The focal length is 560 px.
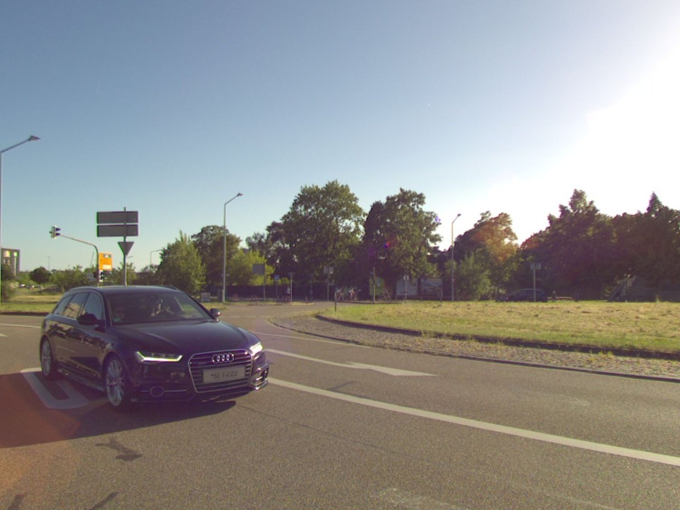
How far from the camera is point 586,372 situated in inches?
357

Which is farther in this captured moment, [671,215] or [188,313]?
[671,215]

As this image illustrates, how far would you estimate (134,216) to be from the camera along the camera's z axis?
86.5 feet

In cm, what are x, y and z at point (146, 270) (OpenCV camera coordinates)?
(-2008, 160, 5715)

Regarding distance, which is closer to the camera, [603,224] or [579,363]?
[579,363]

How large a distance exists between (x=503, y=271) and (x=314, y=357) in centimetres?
6033

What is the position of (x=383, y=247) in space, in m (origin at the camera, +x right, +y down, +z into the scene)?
(5.96, -0.97, 77.91)

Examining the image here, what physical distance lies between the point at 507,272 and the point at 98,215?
2041 inches

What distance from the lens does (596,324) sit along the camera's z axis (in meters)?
17.0

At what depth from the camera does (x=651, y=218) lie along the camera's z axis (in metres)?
63.6

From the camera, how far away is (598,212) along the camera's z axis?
219 ft

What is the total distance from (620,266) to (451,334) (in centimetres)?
5762

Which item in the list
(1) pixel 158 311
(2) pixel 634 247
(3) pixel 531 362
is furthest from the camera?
(2) pixel 634 247

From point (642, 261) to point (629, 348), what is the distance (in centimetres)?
5849

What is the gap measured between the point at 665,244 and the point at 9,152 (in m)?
63.1

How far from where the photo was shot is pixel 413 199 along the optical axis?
7937cm

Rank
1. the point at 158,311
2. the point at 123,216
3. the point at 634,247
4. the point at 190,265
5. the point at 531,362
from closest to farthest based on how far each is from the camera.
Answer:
the point at 158,311
the point at 531,362
the point at 123,216
the point at 190,265
the point at 634,247

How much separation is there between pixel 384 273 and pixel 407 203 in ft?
33.4

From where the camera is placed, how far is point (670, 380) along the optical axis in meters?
8.31

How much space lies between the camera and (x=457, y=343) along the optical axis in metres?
12.9

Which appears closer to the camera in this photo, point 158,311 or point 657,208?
point 158,311

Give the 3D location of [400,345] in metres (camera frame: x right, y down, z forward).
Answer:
(1.38, 2.02, 12.74)

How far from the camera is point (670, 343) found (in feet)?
35.5
